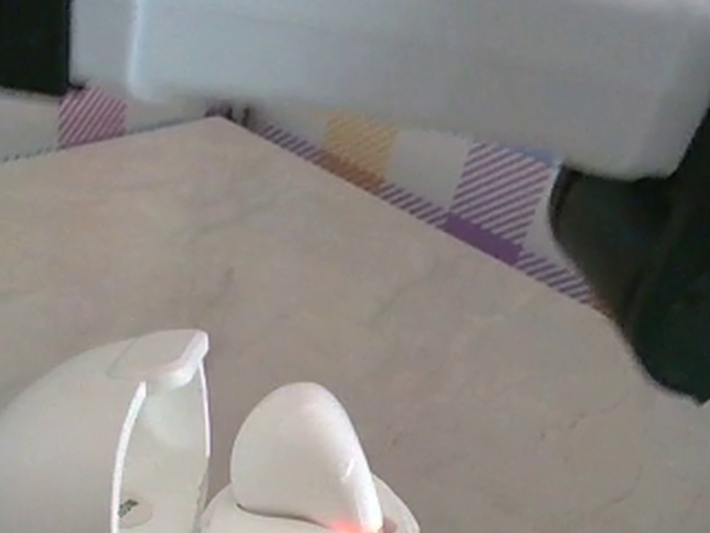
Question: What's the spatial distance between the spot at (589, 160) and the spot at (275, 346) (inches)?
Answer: About 15.5 in apart.

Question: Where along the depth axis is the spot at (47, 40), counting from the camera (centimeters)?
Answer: About 22.0 cm from the camera.

